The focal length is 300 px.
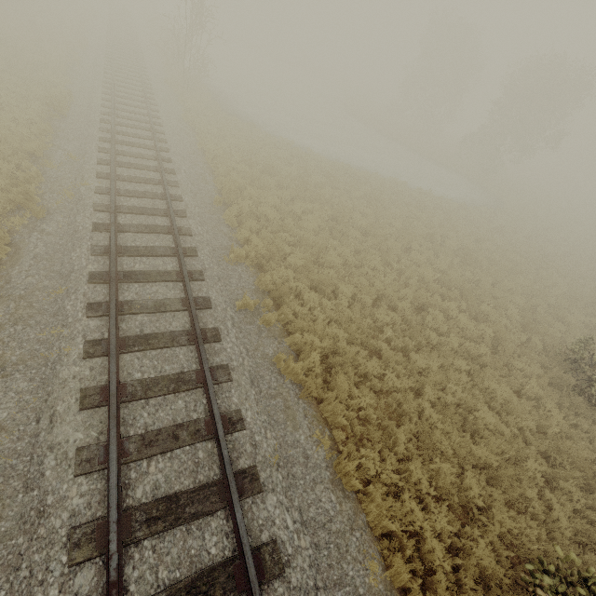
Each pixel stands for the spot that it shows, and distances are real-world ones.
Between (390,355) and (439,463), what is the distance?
2.75m

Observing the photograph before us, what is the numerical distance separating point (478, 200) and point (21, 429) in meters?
32.1

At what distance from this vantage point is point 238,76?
34.2 metres

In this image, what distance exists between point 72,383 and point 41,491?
159cm

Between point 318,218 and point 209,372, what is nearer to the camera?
point 209,372

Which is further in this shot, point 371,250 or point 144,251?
point 371,250

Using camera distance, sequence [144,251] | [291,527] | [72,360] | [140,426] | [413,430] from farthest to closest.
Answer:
1. [144,251]
2. [413,430]
3. [72,360]
4. [140,426]
5. [291,527]

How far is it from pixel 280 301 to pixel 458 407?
18.7 ft

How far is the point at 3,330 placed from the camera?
5.46 metres

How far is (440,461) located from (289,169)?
1442cm

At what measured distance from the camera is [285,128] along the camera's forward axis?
2422 cm

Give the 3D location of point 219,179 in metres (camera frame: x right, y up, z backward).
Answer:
(-3.40, 5.13, -12.88)

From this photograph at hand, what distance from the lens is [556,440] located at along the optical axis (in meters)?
7.95

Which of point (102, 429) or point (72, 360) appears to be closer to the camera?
point (102, 429)

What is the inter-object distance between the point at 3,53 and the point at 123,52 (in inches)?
346

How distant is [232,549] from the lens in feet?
13.6

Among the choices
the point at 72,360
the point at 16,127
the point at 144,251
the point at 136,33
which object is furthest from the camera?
the point at 136,33

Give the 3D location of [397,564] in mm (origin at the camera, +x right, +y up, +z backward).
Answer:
(1589, -4274, -4773)

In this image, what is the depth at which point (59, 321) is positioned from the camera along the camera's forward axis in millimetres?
5828

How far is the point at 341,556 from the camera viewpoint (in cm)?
461
